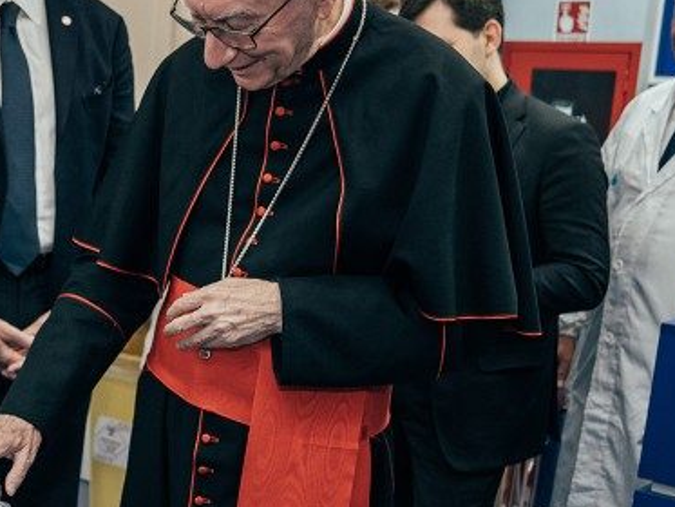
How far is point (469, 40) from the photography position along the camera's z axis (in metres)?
2.46

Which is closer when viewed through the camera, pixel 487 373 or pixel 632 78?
pixel 487 373

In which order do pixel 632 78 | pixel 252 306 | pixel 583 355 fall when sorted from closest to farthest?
pixel 252 306
pixel 583 355
pixel 632 78

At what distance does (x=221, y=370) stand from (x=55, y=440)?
0.81m

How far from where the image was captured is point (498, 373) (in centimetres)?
246

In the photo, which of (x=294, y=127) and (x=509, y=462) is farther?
(x=509, y=462)

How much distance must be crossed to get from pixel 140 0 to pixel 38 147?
170cm

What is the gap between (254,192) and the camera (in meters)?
1.62

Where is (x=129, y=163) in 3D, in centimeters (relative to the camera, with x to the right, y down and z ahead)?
(-31, -14, 171)

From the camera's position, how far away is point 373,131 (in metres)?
1.58

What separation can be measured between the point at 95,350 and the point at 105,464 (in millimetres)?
1977

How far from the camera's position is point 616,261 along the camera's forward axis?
2.77m

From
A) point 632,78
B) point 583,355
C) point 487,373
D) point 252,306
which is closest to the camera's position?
point 252,306

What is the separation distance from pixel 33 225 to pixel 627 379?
140 cm

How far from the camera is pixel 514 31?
4875 millimetres

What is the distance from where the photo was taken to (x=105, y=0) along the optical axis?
12.7ft

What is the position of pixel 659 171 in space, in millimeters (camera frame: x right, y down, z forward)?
(741, -191, 2752)

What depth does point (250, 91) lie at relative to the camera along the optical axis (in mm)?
1627

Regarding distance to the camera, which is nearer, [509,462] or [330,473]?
[330,473]

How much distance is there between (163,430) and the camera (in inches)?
66.4

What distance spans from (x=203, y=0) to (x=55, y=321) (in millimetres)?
529

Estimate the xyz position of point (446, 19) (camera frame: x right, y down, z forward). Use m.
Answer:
(0.23, -0.50, 2.46)

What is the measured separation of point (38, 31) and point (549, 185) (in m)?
1.09
